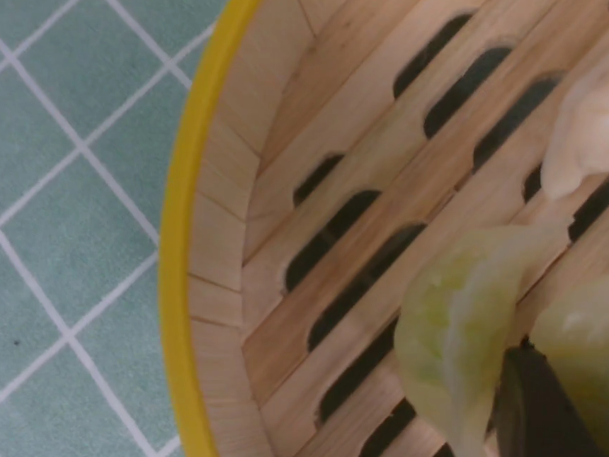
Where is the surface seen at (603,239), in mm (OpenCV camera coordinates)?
(64, 2, 136)

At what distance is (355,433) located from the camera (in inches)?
5.58

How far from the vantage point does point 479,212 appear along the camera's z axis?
14.3 centimetres

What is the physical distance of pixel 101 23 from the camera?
8.72 inches

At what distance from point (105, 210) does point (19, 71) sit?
0.203 feet

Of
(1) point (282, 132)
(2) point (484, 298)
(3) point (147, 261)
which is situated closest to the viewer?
(2) point (484, 298)

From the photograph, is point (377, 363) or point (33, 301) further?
point (33, 301)

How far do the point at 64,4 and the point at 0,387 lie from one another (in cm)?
12.9

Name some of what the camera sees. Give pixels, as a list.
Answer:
- pale yellow-green dumpling [602,327]

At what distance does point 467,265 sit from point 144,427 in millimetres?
109

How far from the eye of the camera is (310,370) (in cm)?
14.7

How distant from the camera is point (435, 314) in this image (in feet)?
0.427

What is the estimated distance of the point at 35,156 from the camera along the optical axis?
0.219m

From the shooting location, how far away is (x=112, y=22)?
0.220 metres

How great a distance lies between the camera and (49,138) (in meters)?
0.219

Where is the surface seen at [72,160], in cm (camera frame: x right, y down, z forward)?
(-7.6, -2.2, 21.5)

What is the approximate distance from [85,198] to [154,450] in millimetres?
82
